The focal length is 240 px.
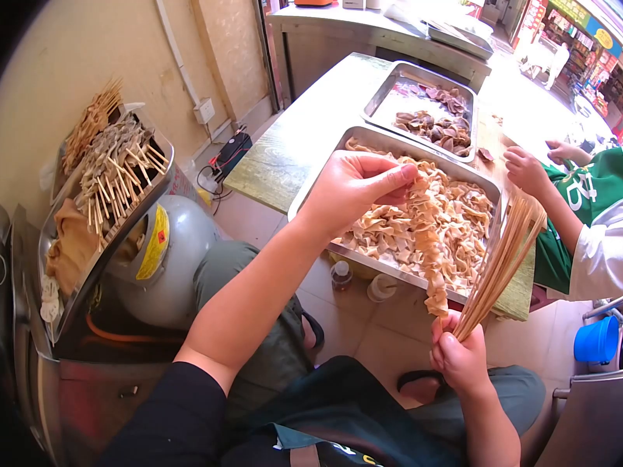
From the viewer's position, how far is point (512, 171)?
1.171ft

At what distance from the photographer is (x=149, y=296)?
372 mm

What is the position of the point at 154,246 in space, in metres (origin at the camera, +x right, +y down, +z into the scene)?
(-0.275, 0.023, 0.353)

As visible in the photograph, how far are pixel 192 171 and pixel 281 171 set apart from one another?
2.194 feet

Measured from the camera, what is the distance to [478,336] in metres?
0.226

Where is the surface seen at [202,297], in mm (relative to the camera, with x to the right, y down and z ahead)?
(-185, 107, 362)

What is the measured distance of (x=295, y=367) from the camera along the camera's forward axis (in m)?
0.399

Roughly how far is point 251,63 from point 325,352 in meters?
1.309

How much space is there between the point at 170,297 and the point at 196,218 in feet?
0.589

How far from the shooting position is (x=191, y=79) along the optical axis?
73.9 cm

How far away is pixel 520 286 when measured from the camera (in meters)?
0.318

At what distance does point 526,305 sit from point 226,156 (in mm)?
1146

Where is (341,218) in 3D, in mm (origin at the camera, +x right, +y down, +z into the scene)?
(31, -16, 249)

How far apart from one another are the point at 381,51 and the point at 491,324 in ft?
4.084

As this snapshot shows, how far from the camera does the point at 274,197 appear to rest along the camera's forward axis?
413 millimetres

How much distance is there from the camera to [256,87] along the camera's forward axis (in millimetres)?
1064

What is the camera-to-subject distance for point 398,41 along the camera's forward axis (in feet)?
1.887

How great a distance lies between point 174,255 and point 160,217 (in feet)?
0.248
